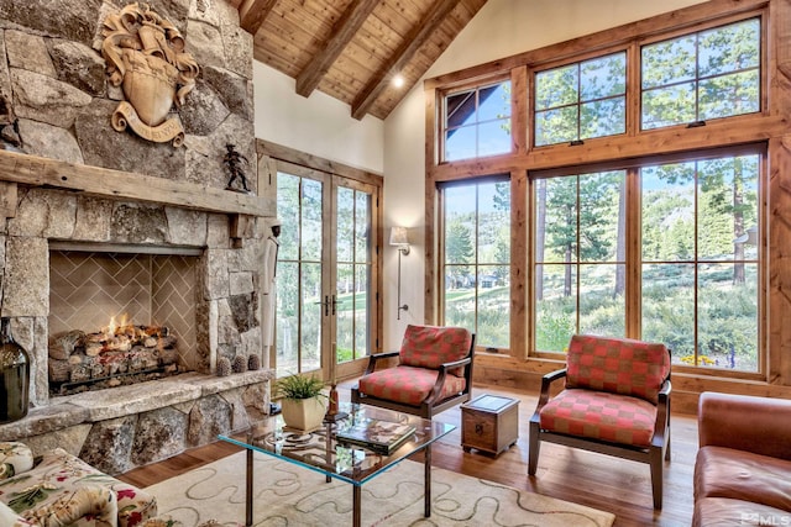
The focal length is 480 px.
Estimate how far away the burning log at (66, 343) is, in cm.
330.7
